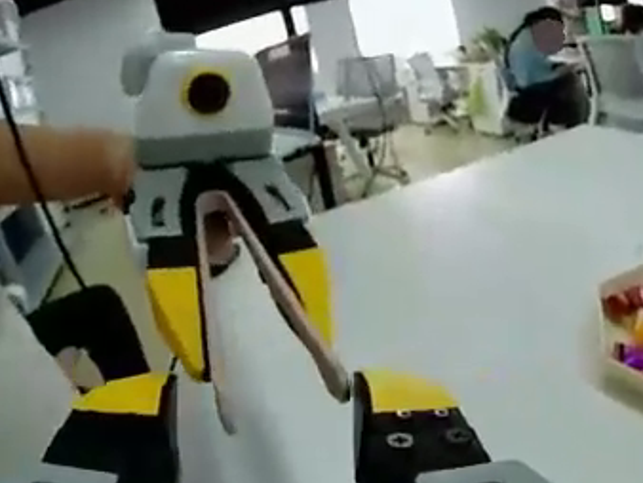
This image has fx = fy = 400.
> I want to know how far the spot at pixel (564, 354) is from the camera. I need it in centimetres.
About 33.4 centimetres
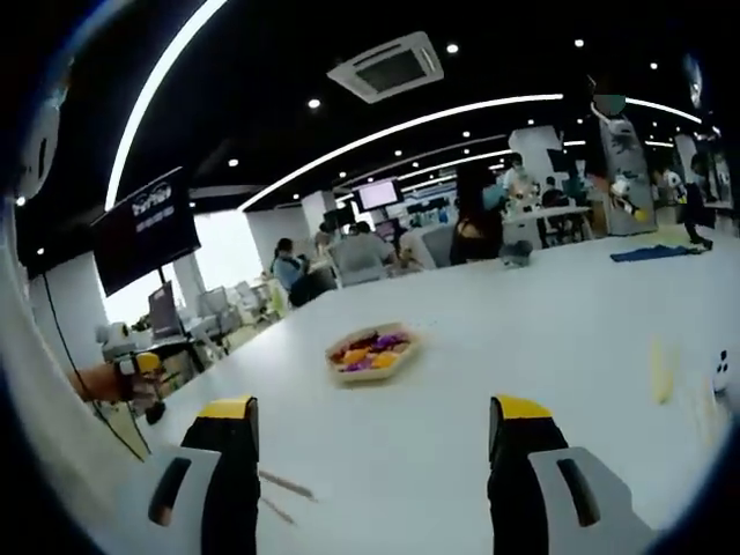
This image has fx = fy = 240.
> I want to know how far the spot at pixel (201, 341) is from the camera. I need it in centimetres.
About 215.0 centimetres
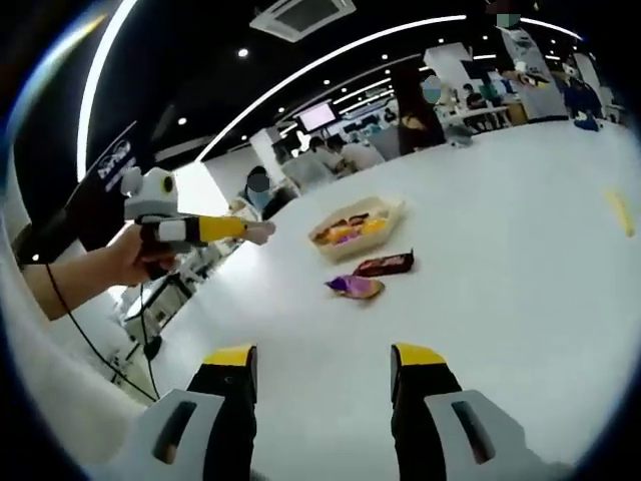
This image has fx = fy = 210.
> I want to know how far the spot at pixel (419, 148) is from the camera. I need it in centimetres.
About 90.3 centimetres
